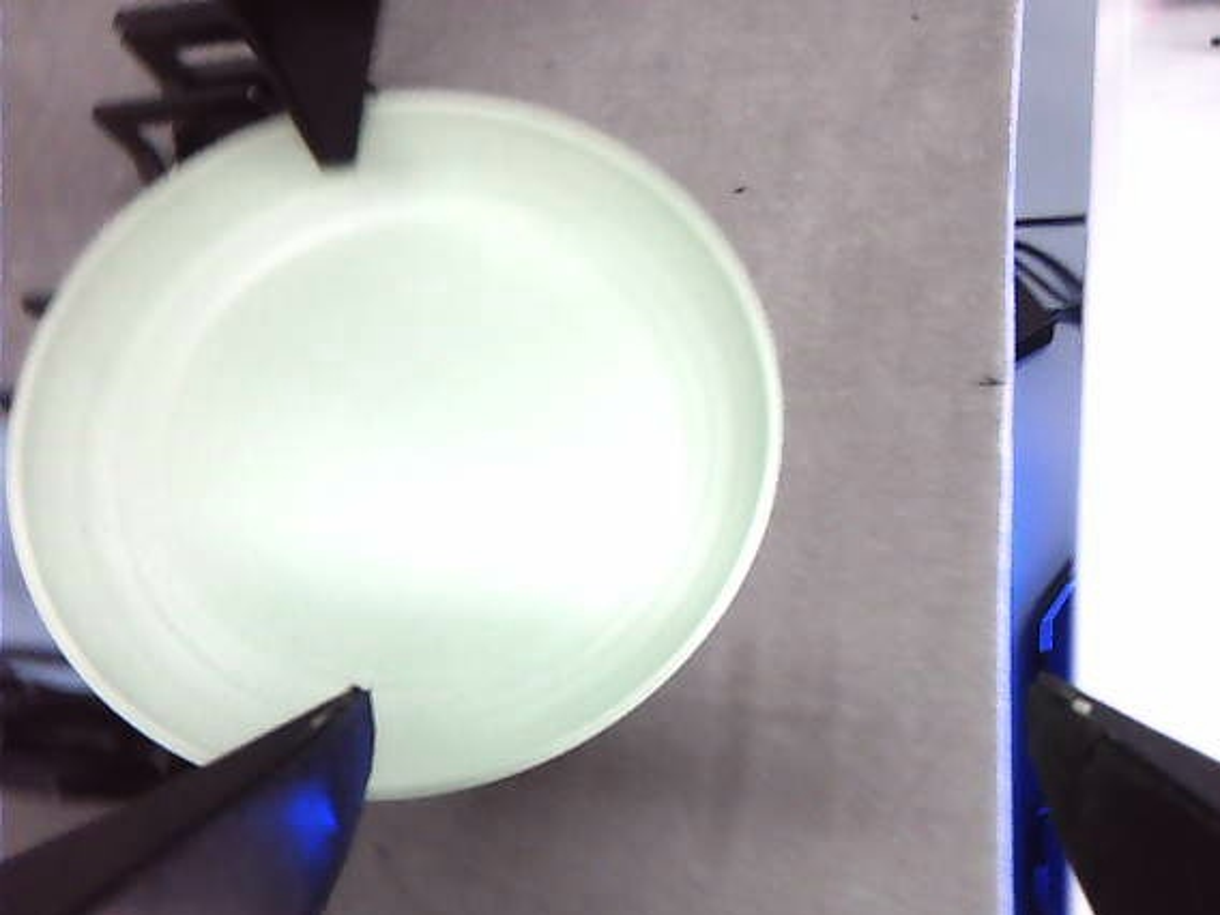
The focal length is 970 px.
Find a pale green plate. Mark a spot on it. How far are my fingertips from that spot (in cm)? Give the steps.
Where the fingertips would meet: pixel (703, 713), depth ≈ 13.3 cm
Pale green plate: pixel (413, 424), depth ≈ 27.7 cm
Forward = object depth − fingertip depth = 27.7 − 13.3 = 14.4 cm
Right of the fingertips ≈ -8.2 cm
Down from the fingertips ≈ -5.3 cm
Distance = √(forward² + right² + down²) = √(14.4² + (-8.2)² + (-5.3)²) = 17.4 cm
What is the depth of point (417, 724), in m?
0.248
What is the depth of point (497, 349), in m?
0.282
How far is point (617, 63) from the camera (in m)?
0.528
